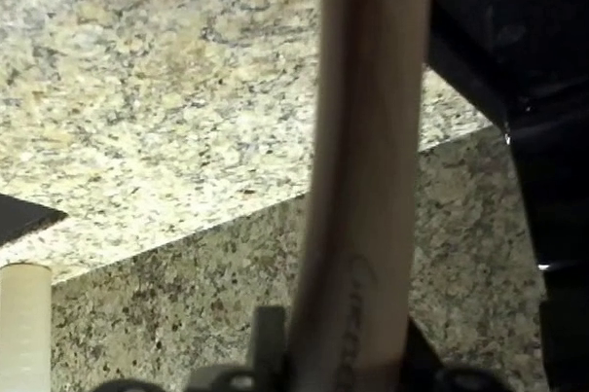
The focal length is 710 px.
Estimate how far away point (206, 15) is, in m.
0.42
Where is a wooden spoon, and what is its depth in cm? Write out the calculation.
Location: (367, 176)
Edges: (311, 187), (414, 194)
Span in the image = √((414 − 311)² + (194 − 187)²) = 103 px
Real span ≈ 2.0 cm
Distance from the camera = focal length × real span ÷ span in the image = 710 × 2.0 ÷ 103 = 13.8 cm
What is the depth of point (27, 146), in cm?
56.0
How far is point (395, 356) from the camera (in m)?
0.14
